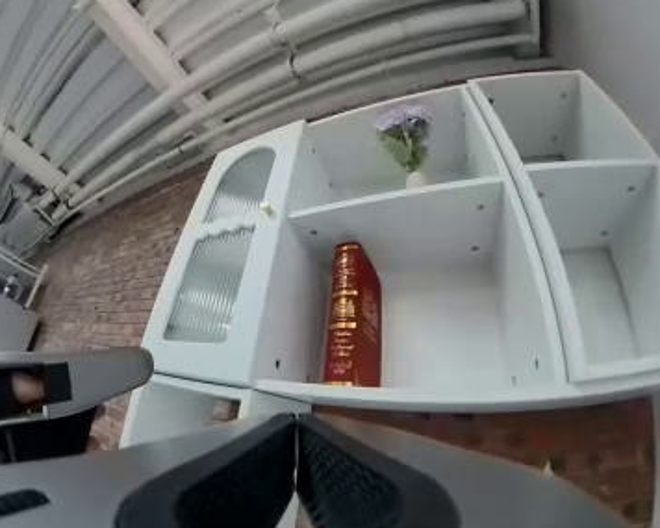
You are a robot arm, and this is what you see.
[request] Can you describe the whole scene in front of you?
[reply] I see a white cabinet with open shelves and a glass-paneled door on the left, in front of a brick wall. A thick red book with gold decoration stands on one shelf, and a small vase of purple flowers sits on the shelf above it. White pipes run along the ceiling overhead.
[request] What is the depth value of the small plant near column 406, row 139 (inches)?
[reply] ~22.9 inches
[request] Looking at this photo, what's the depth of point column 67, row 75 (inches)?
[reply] ~52.0 inches
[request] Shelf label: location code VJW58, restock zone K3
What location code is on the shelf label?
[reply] VJW58
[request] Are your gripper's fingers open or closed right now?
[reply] Closed, tips together
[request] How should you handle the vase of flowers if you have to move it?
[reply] Grip it gently by the vase and keep it upright so the flowers aren't crushed.
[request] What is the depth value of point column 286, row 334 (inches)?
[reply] ~19.0 inches
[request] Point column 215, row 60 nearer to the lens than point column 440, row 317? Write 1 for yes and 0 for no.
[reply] 0
